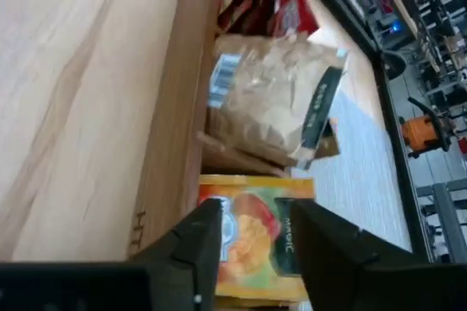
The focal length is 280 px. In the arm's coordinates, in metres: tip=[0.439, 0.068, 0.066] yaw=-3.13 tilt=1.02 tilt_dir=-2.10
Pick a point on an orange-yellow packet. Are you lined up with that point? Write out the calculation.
Orange-yellow packet: at (253, 233)
Where the gripper would land, going straight down: (166, 232)
Offset right in the picture ≈ 0.017 m
Offset up in the picture ≈ -0.006 m
Picture right, in the arm's axes = (cos(yaw), sin(yaw)) = (cos(-3.13), sin(-3.13)) = (-1.000, -0.012)
Picture up, in the arm's axes = (-sin(yaw), cos(yaw)) = (0.012, -1.000)
Move = offset right · picture right + offset up · picture up = 0.017 · (-1.000, -0.012) + (-0.006) · (0.012, -1.000) = (-0.017, 0.006) m
New position = tip + move = (0.439, 0.068) + (-0.017, 0.006) = (0.422, 0.074) m
Length of the move = √((-0.017)² + 0.006²) = 0.018 m
Lined up (within 0.02 m)? 0.018 < 0.02, so yes
